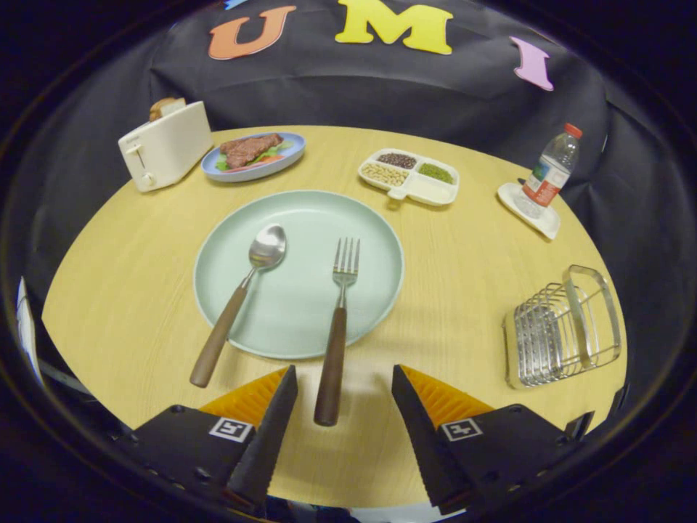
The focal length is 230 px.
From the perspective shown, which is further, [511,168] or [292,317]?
[511,168]

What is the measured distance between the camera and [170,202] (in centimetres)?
32.0

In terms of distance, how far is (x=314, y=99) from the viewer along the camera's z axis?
560 mm

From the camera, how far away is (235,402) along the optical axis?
0.282 ft

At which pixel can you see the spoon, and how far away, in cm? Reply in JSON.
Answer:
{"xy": [231, 310], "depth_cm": 17.1}

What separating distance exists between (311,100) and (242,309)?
2.403 feet

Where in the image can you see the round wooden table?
(121, 290)

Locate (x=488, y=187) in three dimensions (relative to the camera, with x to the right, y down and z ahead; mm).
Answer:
(283, -176, 392)

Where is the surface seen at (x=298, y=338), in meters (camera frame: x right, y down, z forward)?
(-0.044, 0.075, 0.189)

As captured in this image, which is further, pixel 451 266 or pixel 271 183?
pixel 271 183

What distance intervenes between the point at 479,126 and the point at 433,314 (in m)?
0.759

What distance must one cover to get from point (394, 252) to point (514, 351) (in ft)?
0.567

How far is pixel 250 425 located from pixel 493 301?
0.872 feet

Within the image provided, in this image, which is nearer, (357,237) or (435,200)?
(357,237)

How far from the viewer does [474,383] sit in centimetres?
16.9

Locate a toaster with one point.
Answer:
(165, 145)

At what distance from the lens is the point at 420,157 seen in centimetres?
40.8

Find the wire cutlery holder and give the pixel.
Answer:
(560, 330)

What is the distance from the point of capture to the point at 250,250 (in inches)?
9.26

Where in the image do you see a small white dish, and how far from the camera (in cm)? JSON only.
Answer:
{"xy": [528, 212], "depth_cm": 33.2}

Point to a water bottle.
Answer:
(551, 173)

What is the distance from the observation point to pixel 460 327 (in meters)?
0.210

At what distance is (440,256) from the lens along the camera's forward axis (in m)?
0.269
